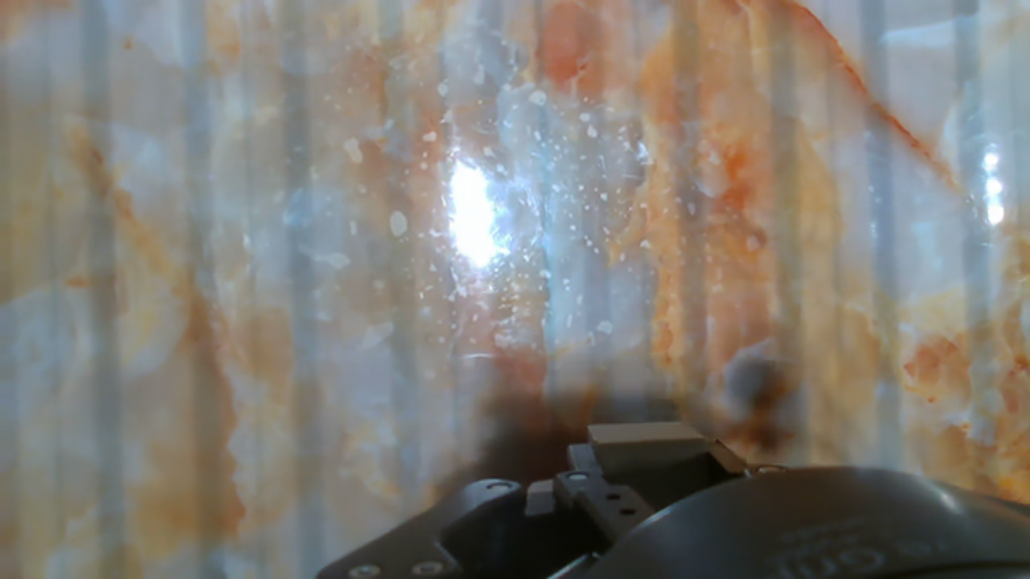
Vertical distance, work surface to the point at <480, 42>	0 mm
